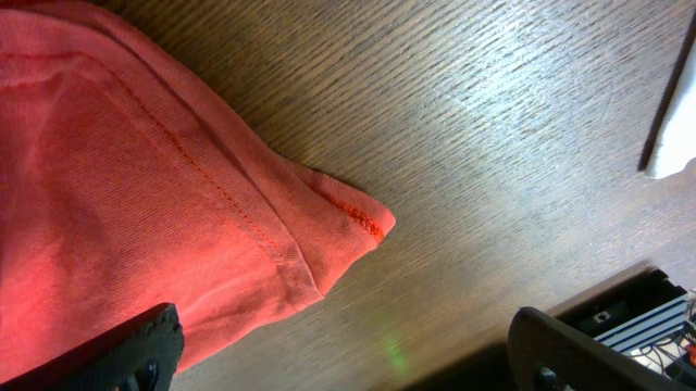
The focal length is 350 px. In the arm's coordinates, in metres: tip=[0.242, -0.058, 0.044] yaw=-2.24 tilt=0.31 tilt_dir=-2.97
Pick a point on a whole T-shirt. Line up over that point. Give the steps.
Whole T-shirt: at (158, 212)
Where the gripper would land: (315, 211)
Offset right in the image ≈ -0.055 m
Offset up in the image ≈ 0.006 m
Image right, in the arm's axes = (cos(yaw), sin(yaw)) = (cos(-2.24), sin(-2.24)) = (-0.620, -0.784)
Image up, in the arm's axes = (-sin(yaw), cos(yaw)) = (0.784, -0.620)
Move = offset right · image right + offset up · image up = -0.055 · (-0.620, -0.784) + 0.006 · (0.784, -0.620) = (0.039, 0.039) m
Goal = tip + move = (0.242, -0.058) + (0.039, 0.039) = (0.281, -0.019) m
Distance to move = √(0.039² + 0.039²) = 0.055 m
Already lined up (within 0.02 m)? 0.055 ≥ 0.02, so no
